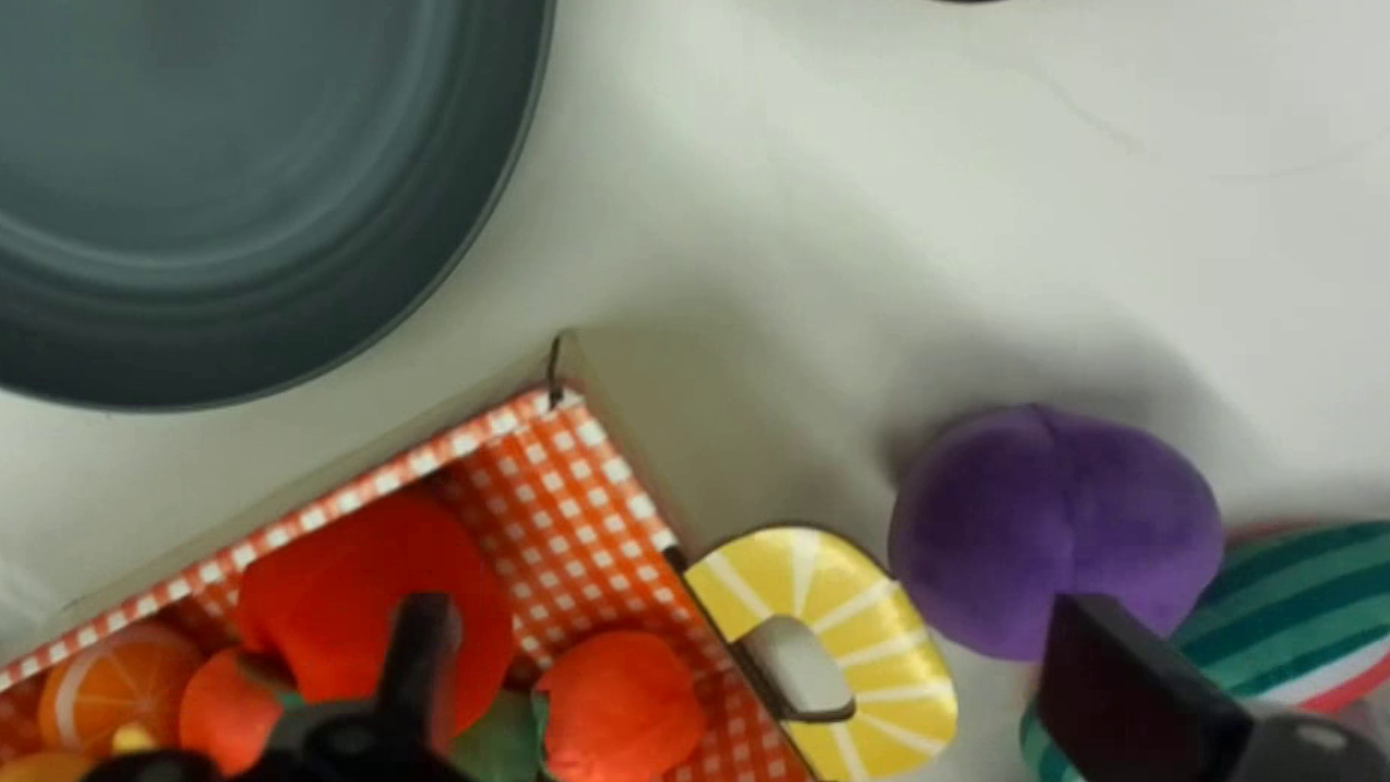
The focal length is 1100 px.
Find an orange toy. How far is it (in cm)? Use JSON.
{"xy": [624, 730], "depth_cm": 33.6}
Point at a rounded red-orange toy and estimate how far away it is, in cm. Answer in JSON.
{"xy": [232, 700], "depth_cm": 33.9}
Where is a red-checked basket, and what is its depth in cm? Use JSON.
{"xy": [523, 468], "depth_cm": 34.4}
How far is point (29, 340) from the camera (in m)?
0.328
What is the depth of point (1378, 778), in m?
0.110
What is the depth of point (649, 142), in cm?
29.9
